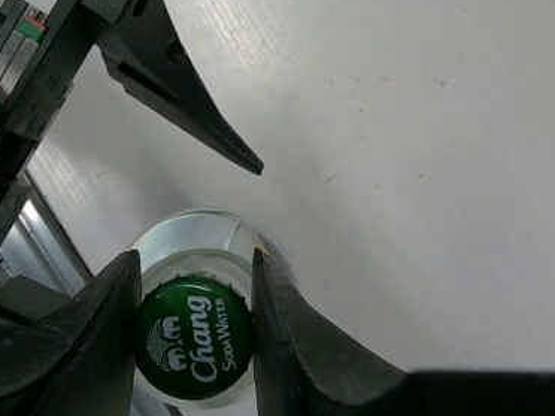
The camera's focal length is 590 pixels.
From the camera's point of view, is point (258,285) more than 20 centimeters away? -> No.
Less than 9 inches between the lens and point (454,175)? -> No.
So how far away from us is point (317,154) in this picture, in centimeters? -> About 42.1 centimeters from the camera.
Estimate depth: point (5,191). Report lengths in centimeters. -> Maybe 20.5 centimeters.
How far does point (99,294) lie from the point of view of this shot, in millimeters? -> 113 millimeters or so.
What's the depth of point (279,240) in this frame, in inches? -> Depth: 16.6 inches.
